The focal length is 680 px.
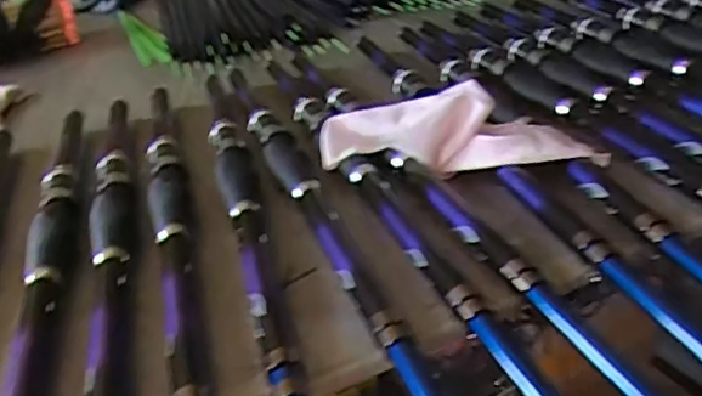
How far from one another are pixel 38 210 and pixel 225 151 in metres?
0.154

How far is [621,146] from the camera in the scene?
514 mm

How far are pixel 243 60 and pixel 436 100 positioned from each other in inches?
17.15

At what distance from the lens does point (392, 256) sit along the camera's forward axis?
43.0 centimetres

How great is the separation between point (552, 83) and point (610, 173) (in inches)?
8.21

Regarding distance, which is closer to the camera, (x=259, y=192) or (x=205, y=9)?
(x=259, y=192)

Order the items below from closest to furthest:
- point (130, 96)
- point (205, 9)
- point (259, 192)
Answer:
point (259, 192)
point (130, 96)
point (205, 9)

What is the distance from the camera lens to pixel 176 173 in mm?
560

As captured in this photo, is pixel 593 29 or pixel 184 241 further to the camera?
pixel 593 29

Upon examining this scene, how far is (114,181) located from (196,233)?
98mm

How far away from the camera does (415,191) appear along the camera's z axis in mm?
498

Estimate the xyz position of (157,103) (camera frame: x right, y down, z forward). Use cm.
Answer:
(-21.2, -10.3, 74.8)

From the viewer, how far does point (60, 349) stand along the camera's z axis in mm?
392

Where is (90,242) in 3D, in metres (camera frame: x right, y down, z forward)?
(-0.182, 0.031, 0.476)

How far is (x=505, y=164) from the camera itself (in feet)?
1.641

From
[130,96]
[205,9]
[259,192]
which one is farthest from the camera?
[205,9]

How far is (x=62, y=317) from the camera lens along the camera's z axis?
0.417m

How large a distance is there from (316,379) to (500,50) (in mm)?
544

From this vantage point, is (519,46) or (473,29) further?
(473,29)

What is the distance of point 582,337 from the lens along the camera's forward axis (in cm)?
33.5

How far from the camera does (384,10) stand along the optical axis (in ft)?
3.410

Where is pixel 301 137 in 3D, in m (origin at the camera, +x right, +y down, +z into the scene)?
(-0.043, -0.053, 0.603)

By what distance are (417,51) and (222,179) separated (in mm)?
358
